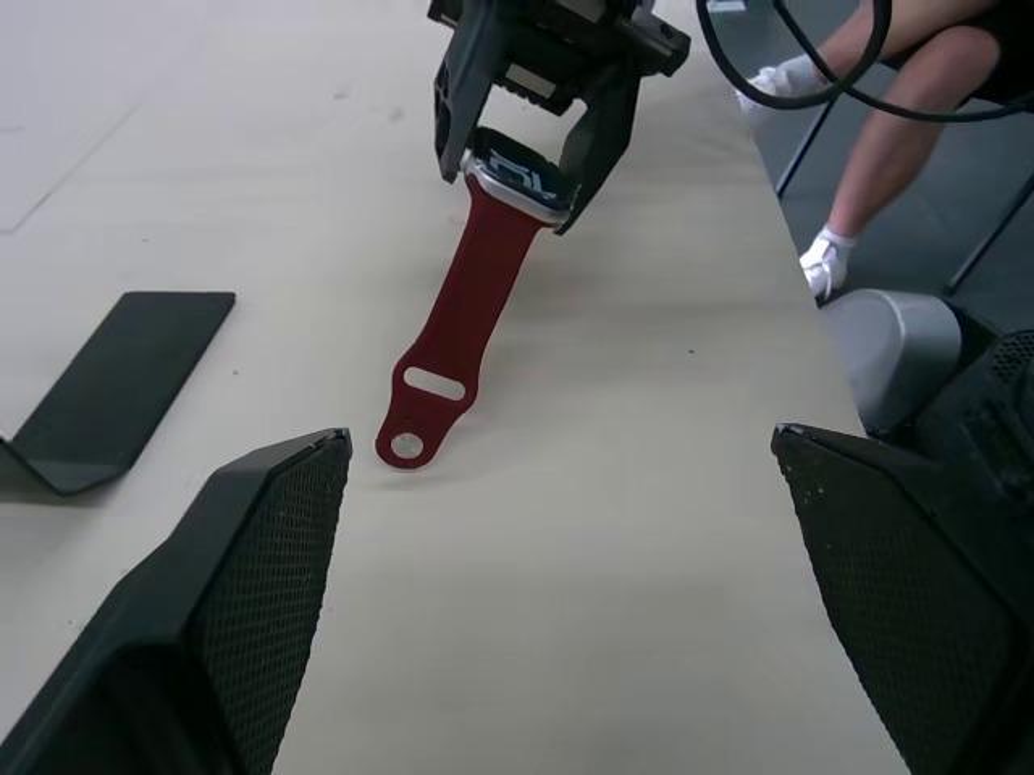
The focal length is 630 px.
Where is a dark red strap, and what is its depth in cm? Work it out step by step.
Location: (449, 346)
Edges: (405, 466), (505, 204)
Apparent size = √((505 - 405)² + (466 - 204)²) = 280 px
Physical size ≈ 9.6 cm
Distance from the camera = focal length × physical size / apparent size = 630 × 9.6 / 280 = 21.6 cm
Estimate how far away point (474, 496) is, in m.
0.212
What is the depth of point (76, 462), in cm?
24.4
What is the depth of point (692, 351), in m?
0.255
